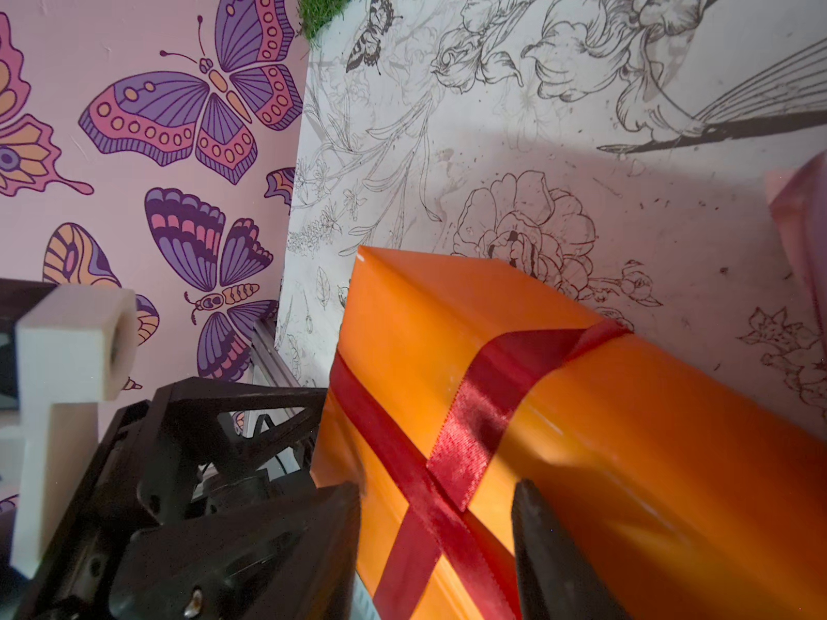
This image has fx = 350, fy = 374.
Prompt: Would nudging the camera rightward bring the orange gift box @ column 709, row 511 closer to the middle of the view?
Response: yes

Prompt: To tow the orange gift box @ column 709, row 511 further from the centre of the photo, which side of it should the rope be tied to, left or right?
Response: right

